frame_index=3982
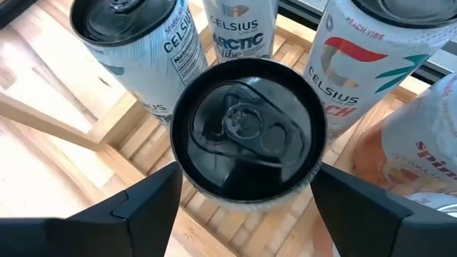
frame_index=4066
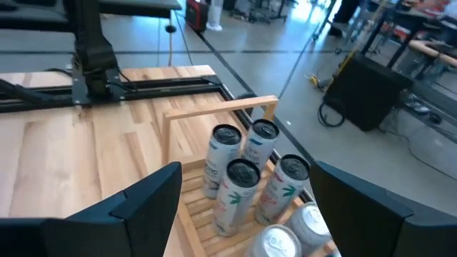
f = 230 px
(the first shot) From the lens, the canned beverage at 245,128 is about 8.4 centimetres away.
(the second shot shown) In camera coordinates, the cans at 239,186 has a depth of 33.3 centimetres.
